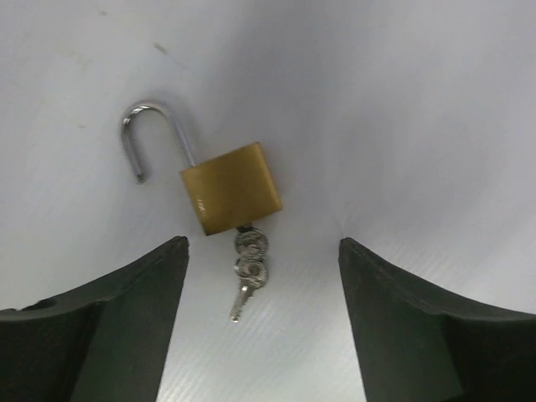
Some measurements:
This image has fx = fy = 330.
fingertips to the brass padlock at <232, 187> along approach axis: 1.1 centimetres
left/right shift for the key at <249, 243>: left 0.5 centimetres
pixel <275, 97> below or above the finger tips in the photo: above
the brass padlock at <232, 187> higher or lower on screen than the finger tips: higher
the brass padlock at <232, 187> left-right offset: left 1.2 centimetres
